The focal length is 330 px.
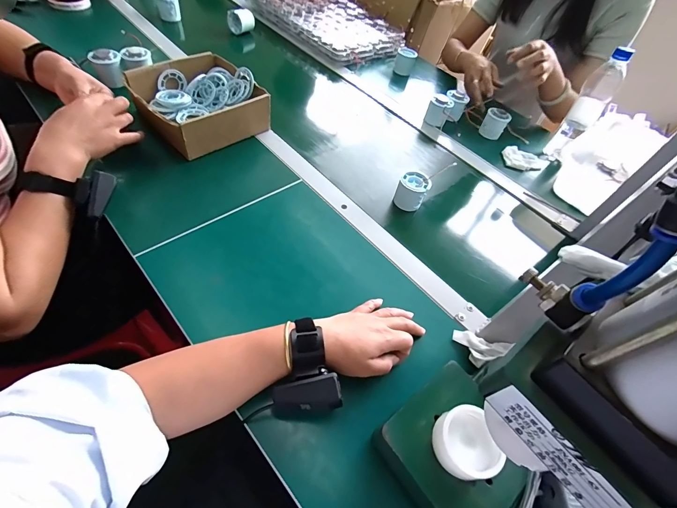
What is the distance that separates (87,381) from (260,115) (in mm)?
512

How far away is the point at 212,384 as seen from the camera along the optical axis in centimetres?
32.7

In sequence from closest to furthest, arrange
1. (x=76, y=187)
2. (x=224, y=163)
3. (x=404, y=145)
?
1. (x=76, y=187)
2. (x=224, y=163)
3. (x=404, y=145)

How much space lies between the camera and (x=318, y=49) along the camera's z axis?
3.128ft

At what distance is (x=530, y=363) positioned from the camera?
0.18m

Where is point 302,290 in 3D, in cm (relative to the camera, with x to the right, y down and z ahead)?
(-5.3, 5.4, 48.7)

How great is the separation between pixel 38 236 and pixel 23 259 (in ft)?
0.11

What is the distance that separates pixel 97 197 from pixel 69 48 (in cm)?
93.4

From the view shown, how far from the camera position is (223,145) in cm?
62.0

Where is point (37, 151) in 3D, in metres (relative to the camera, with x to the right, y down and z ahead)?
(-0.399, -0.136, 0.438)

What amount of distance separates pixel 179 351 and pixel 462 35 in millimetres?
1194

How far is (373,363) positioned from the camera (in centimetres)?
37.5

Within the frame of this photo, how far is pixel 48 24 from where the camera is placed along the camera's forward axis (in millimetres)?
962

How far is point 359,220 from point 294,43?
76.1 cm

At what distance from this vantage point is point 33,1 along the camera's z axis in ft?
2.95

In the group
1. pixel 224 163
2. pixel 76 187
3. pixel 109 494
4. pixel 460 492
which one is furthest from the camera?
pixel 224 163

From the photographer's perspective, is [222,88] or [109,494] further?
[222,88]

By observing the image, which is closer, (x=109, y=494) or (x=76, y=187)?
(x=109, y=494)

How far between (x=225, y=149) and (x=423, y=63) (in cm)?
78.6

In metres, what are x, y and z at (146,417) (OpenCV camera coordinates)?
(-0.169, 0.144, 0.292)

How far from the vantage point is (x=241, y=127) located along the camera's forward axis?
621 millimetres

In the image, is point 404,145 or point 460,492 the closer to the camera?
point 460,492

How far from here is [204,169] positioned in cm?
61.8
